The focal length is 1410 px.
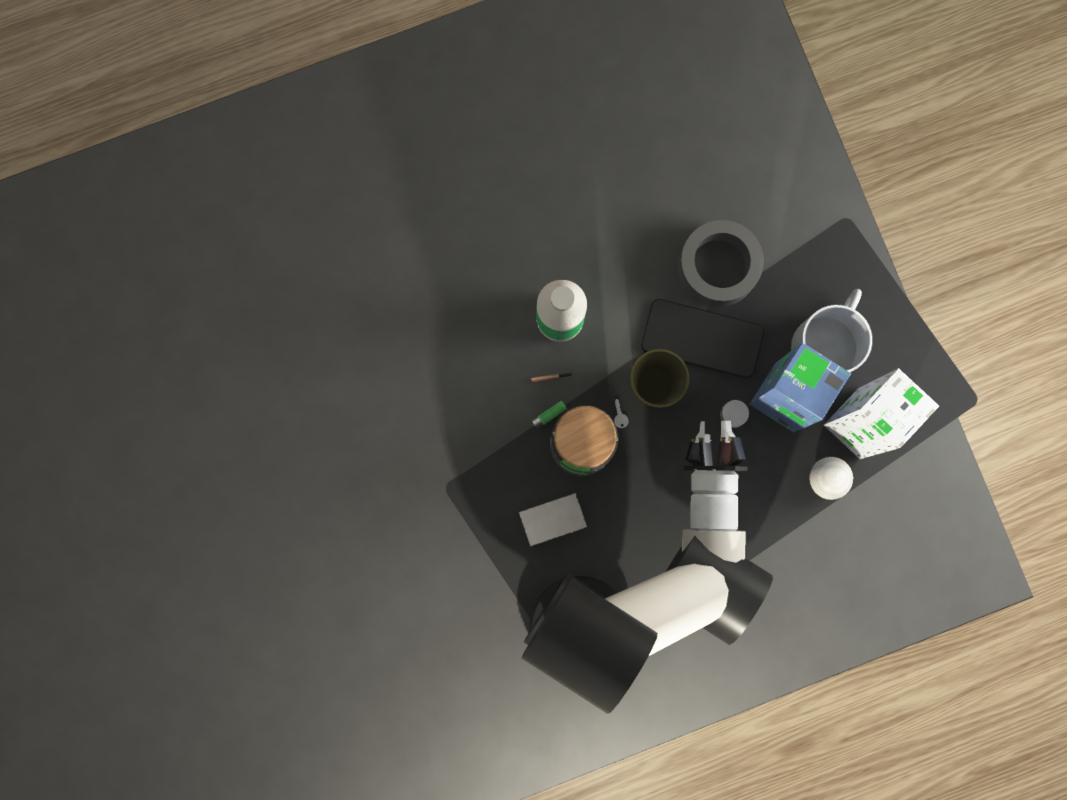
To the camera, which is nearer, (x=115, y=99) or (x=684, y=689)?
(x=684, y=689)

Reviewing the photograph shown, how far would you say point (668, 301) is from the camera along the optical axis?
193.5 centimetres

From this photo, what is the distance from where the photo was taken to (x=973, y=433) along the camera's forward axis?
8.820 ft

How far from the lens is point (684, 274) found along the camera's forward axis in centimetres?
189.9

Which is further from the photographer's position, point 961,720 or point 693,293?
point 961,720

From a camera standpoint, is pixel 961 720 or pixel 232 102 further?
pixel 961 720

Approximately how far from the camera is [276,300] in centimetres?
194.3

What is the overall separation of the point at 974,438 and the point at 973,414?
0.046 m

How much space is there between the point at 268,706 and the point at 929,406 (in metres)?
0.944

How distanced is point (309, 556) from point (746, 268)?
714mm

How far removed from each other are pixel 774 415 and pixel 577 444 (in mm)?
292

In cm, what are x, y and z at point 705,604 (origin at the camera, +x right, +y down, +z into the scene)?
(20.6, 24.5, 168.8)

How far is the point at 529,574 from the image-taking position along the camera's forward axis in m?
1.903

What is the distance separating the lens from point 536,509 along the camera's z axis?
1887 millimetres

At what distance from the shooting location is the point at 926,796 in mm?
2616

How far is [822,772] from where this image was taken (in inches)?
103.15

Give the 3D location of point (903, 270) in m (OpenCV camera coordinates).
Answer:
(0.716, -0.250, 2.722)
